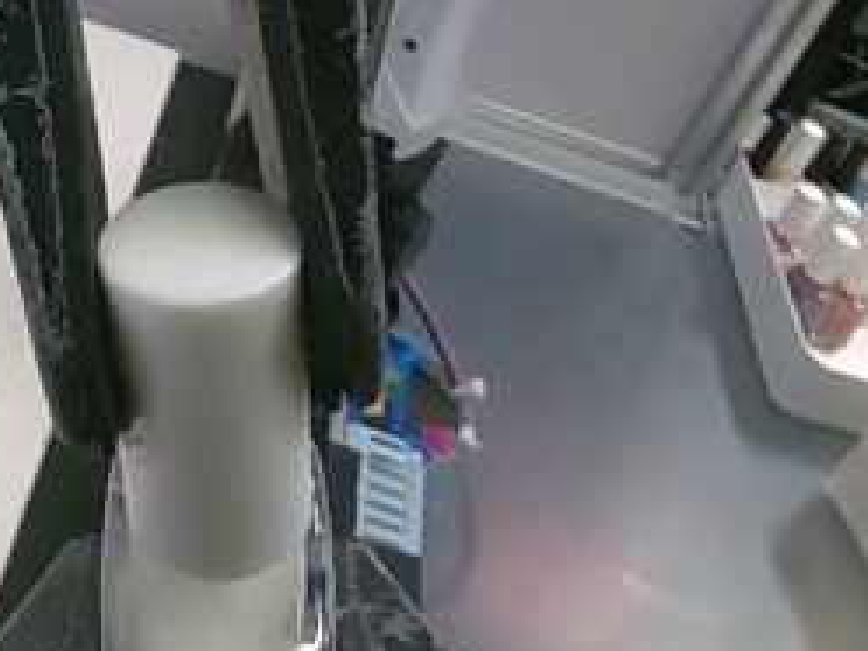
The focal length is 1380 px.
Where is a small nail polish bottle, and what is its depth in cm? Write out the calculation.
Position in the image: (834, 246)
Edge pixels: (796, 312), (843, 230)
Size in the image = sqrt((843 - 796)^2 + (312 - 230)^2) = 95 px
True size ≈ 5.2 cm
Distance from the camera = focal length * true size / size in the image = 1380 * 5.2 / 95 = 75.5 cm
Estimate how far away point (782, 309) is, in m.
0.766
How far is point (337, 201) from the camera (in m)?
0.105
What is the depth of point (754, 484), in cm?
70.2
